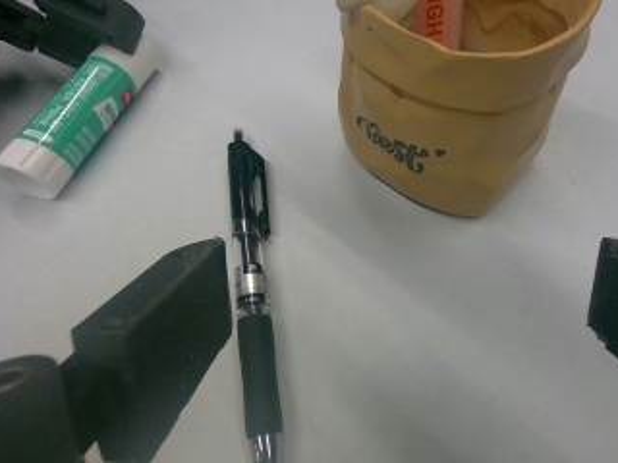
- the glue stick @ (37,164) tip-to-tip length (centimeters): 10
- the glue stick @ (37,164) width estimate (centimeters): 3
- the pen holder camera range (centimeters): 12
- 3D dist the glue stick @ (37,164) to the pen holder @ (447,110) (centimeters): 17
